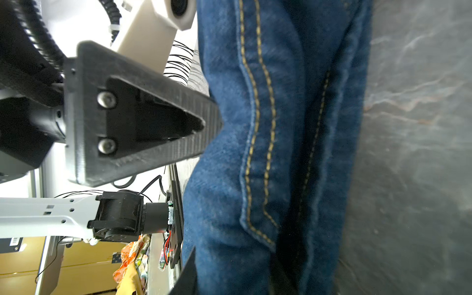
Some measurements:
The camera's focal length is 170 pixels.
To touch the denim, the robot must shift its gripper 1.8 cm right, 9.0 cm up and 0.3 cm forward.
